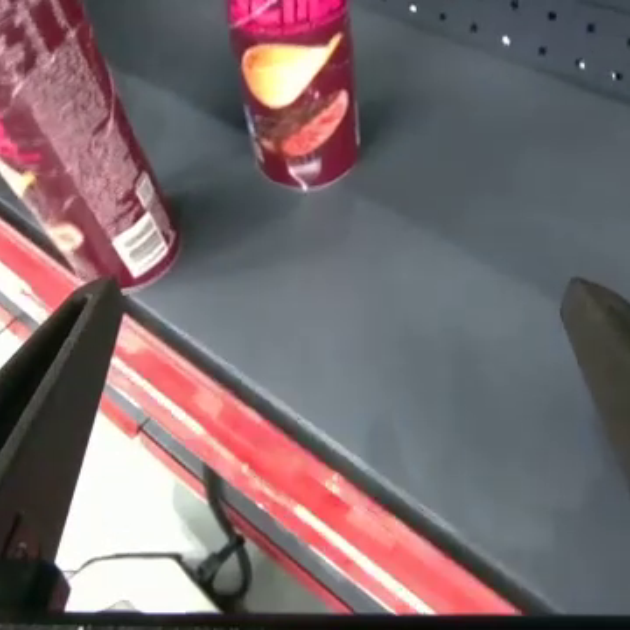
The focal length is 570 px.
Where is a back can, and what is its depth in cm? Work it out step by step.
Position in the image: (298, 88)
Edges: (246, 98), (355, 84)
Span in pixels = sqrt((355 - 246)**2 + (98 - 84)**2) = 110 px
True span ~ 5.7 cm
Distance = focal length * true span / span in pixels = 570 * 5.7 / 110 = 29.5 cm
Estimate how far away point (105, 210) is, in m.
0.26
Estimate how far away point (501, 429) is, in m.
0.26
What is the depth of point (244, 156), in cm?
36.2
